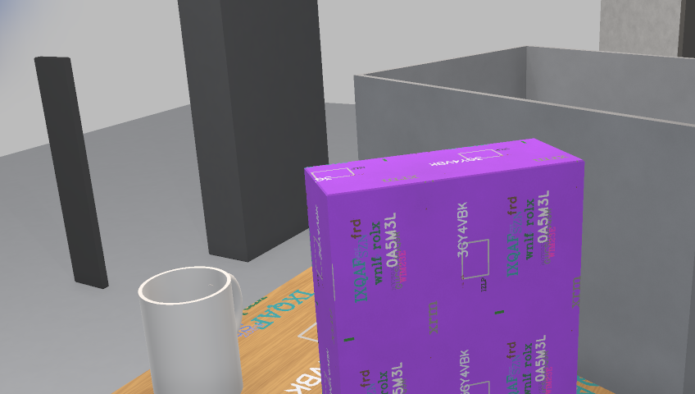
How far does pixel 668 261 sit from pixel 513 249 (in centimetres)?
14.3

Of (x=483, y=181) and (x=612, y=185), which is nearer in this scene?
(x=483, y=181)

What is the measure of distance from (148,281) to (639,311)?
1.249 feet

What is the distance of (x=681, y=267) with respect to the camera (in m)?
0.53

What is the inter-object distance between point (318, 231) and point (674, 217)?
0.813ft

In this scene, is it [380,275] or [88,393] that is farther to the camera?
[88,393]

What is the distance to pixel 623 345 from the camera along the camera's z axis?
58.2 cm

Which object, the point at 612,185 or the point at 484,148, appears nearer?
the point at 484,148

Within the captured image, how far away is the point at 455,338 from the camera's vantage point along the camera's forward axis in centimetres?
46.9

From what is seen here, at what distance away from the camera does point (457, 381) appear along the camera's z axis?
47.8 cm

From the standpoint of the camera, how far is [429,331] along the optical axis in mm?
463

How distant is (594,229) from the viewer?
0.58m

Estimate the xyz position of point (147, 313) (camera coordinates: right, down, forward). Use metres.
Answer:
(-0.154, 0.090, 0.589)

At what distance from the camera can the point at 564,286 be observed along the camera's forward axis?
18.85 inches

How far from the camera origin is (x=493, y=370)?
483 millimetres

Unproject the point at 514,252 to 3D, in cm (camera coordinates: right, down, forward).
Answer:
(10.1, 3.3, 46.2)

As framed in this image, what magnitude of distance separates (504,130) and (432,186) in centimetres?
21.7
